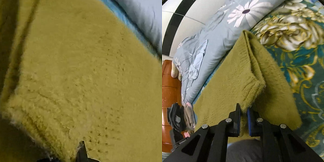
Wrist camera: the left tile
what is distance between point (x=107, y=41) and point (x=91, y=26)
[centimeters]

about 2.7 cm

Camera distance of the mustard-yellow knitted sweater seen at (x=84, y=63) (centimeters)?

about 15.9 cm

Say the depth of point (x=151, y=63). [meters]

about 0.243 m

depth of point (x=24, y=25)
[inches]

about 5.0 in

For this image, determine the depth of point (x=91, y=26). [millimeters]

about 172 mm

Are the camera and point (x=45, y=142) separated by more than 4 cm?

yes

